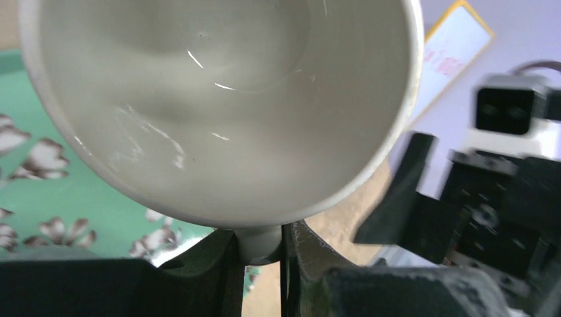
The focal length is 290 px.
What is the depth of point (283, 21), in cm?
12.0
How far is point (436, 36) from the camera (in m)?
0.391
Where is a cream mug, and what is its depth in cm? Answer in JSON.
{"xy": [228, 104], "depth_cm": 13.0}
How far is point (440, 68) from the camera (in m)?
0.519
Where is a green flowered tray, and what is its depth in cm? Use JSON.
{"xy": [63, 211], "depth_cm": 22.7}
